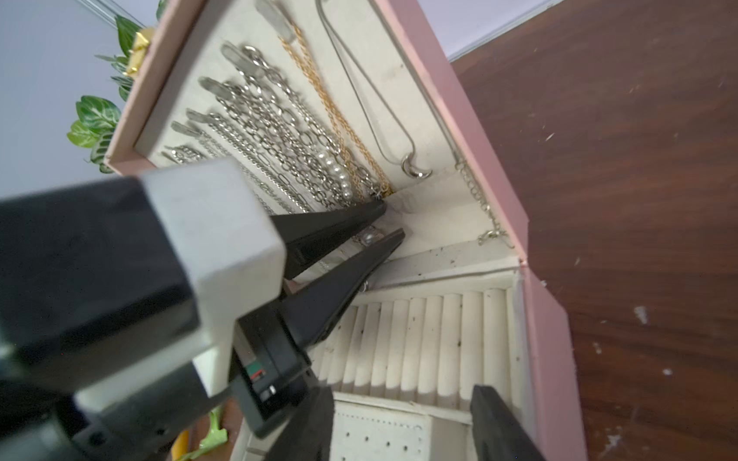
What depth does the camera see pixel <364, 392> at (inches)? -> 7.6 inches.
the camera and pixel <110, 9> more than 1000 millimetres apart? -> No.
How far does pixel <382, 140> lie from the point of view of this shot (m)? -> 0.151 metres.
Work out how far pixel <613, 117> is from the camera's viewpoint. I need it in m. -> 0.223 metres.
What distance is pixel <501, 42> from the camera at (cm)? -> 37.0 centimetres.
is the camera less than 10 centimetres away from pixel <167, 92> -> No.
